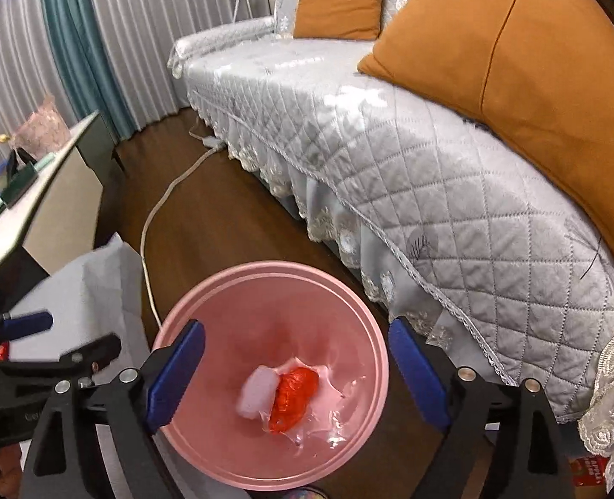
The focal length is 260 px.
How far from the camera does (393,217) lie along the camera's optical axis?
0.278m

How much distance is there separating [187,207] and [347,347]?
2.527 ft

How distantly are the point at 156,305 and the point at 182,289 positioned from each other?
8.6cm

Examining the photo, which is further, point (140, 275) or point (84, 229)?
point (84, 229)

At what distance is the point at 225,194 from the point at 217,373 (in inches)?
26.29

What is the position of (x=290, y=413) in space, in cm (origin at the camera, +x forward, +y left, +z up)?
(34.7, 2.3, -25.3)

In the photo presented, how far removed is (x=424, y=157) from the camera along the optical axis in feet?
0.689

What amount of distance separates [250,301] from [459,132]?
1.031 ft

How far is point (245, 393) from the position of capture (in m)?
0.342

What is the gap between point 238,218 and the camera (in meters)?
0.781

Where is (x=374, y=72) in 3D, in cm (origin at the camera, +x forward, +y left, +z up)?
(30.8, -10.0, 25.6)

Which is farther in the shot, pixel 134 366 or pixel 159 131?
pixel 159 131

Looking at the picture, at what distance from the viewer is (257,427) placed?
0.324 metres

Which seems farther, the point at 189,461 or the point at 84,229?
the point at 84,229

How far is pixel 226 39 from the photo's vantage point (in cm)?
114.5

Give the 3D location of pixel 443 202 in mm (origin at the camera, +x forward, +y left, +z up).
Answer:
(207, -122, 42)

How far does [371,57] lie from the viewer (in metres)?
0.306

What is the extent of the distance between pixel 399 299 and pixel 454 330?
9.0 centimetres

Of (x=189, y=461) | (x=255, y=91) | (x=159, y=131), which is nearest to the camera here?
(x=189, y=461)

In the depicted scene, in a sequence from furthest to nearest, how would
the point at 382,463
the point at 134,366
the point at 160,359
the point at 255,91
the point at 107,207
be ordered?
the point at 107,207
the point at 255,91
the point at 382,463
the point at 134,366
the point at 160,359

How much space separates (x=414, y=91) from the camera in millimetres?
260

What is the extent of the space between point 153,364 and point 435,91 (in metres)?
0.331

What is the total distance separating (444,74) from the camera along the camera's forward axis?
203mm
